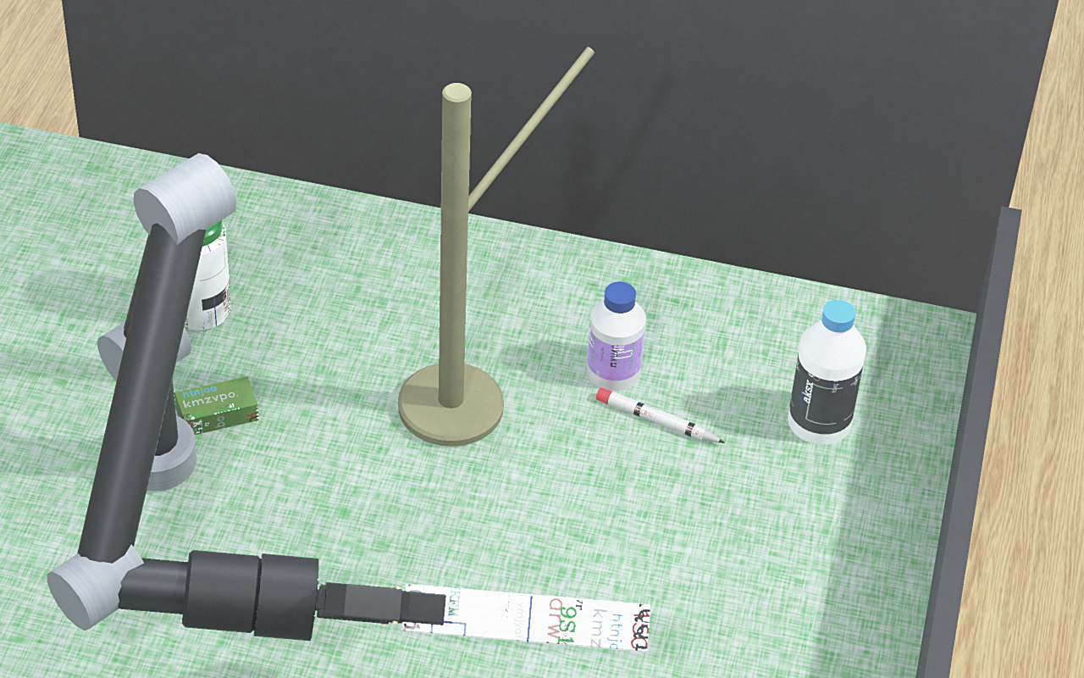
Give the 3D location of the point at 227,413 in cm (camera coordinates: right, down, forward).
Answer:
(-29.8, 7.0, 234.3)

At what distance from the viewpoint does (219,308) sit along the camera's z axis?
7.969ft

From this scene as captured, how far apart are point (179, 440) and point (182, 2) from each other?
710mm

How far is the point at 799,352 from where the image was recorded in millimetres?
2321

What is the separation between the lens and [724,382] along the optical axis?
2424mm

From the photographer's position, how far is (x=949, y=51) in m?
2.611

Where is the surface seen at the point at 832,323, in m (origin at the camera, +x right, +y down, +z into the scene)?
(0.267, -0.014, 2.277)

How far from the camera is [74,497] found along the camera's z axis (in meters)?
2.292

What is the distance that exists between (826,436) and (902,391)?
0.359 feet

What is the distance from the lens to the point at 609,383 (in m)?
2.403

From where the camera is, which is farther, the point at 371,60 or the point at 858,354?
the point at 371,60

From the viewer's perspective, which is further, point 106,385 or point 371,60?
point 371,60

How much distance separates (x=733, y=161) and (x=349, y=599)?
0.996 metres

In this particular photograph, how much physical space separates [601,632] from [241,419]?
0.495m

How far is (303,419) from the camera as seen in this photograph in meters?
2.369

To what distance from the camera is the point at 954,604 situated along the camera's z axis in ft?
6.794

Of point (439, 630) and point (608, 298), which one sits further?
point (608, 298)
